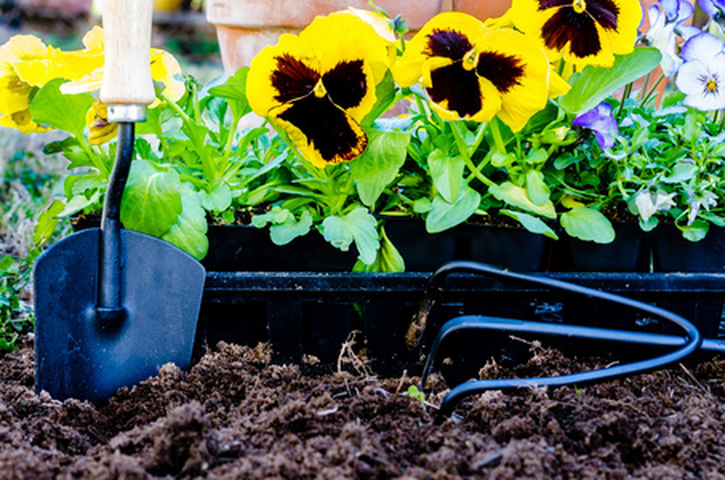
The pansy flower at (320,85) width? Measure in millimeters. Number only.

68

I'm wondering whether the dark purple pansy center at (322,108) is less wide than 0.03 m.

No.

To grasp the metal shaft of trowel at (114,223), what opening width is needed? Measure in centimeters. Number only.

0.8

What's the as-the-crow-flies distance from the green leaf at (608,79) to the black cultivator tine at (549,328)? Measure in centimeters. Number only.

13.3

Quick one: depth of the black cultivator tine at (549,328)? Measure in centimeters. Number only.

45.6

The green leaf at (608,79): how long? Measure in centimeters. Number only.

5.3

